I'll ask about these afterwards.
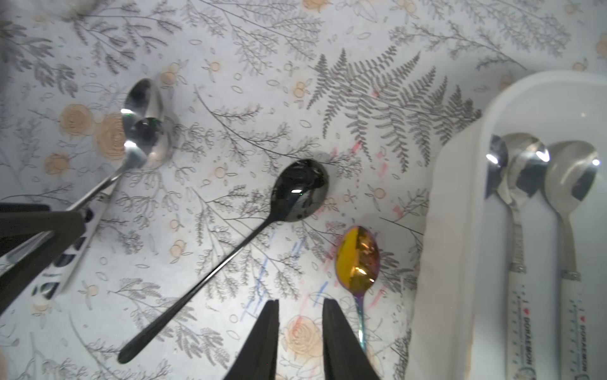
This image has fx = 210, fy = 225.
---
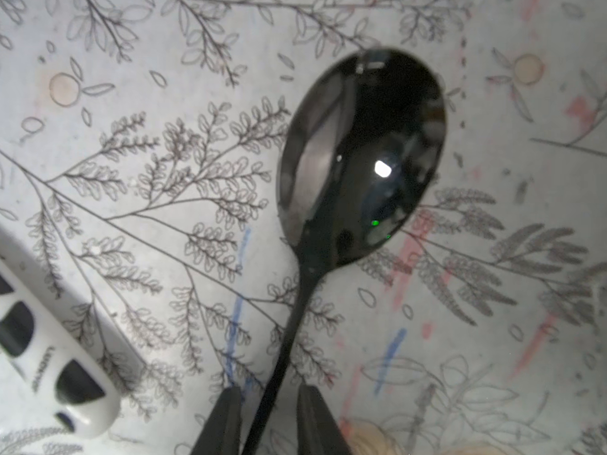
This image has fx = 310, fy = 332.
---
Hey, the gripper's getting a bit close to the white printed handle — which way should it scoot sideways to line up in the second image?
left
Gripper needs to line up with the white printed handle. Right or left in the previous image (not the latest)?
right
